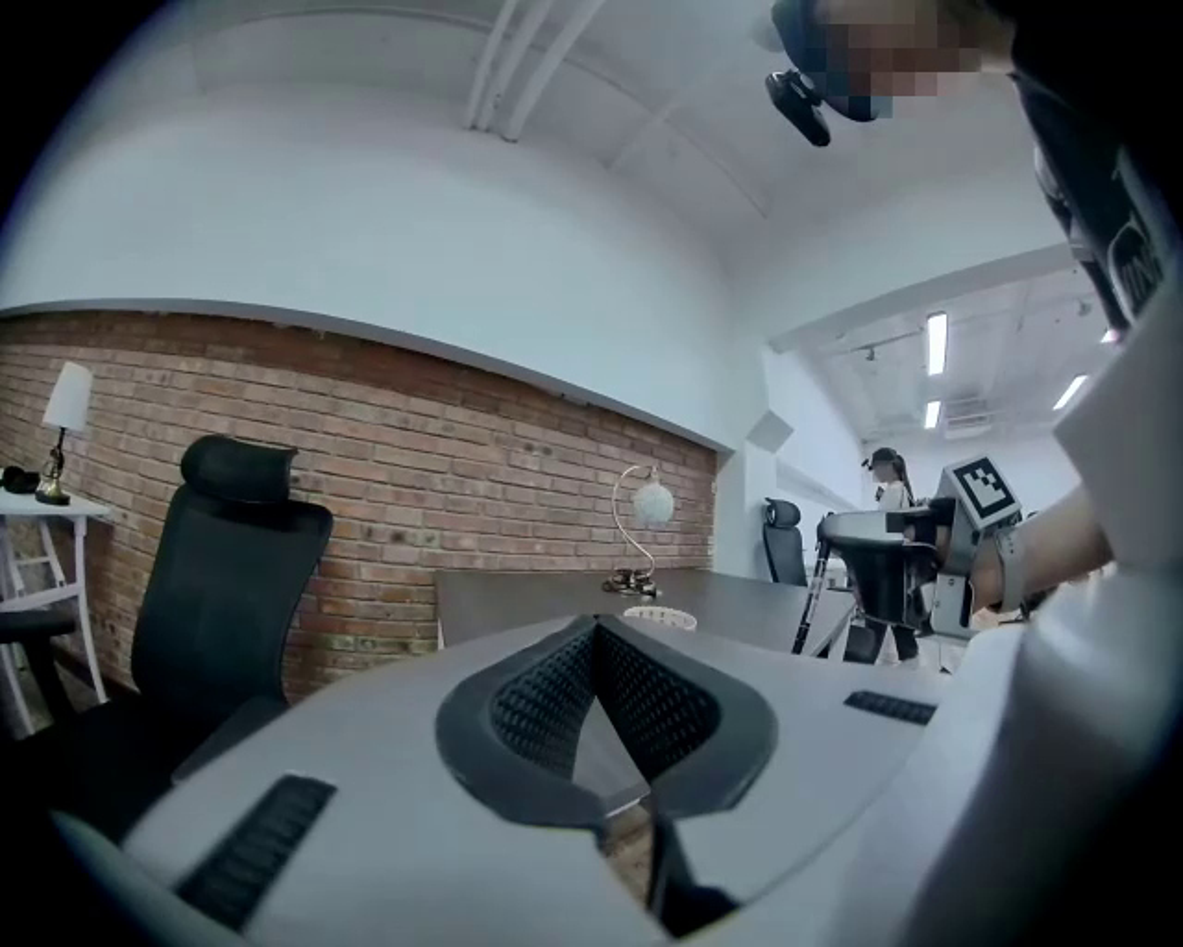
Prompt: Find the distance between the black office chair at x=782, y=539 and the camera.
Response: ~134.0 centimeters.

